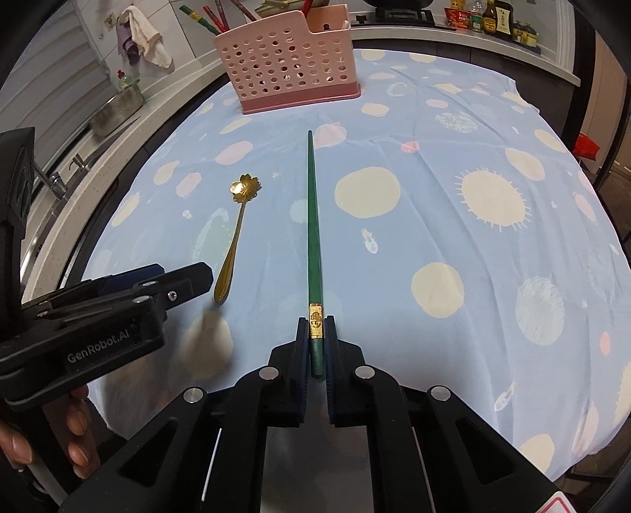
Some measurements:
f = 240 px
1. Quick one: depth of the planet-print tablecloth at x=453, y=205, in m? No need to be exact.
0.16 m
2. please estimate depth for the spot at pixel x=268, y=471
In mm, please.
96 mm
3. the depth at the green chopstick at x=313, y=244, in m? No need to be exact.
0.16 m
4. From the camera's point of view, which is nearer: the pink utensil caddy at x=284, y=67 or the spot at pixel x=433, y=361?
the spot at pixel x=433, y=361
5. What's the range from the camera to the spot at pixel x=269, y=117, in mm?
289 mm
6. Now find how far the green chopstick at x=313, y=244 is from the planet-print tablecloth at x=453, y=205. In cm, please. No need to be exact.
11 cm
